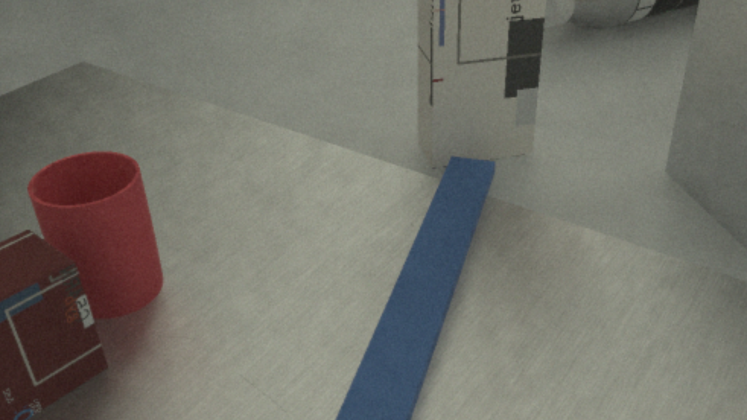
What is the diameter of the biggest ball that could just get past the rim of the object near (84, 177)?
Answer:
1.3 in
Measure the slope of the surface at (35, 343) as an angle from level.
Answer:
90°
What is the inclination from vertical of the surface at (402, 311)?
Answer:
90°
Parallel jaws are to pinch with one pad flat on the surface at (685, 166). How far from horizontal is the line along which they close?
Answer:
0°
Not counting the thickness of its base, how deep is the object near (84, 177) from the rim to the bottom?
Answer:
1.7 in
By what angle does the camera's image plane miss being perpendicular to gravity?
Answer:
56°
